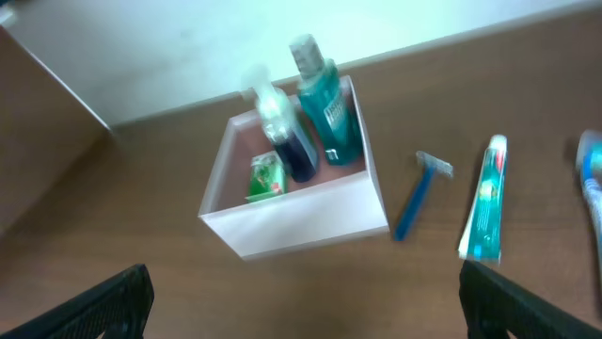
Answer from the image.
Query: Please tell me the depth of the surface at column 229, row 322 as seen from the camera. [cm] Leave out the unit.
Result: 34
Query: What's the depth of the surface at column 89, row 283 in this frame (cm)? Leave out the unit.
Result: 49
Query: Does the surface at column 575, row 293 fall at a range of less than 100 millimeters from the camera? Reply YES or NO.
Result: NO.
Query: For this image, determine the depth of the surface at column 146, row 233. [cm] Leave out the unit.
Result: 52
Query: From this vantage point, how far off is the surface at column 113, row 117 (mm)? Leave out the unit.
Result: 997
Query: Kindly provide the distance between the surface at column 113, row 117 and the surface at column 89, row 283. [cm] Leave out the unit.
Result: 68
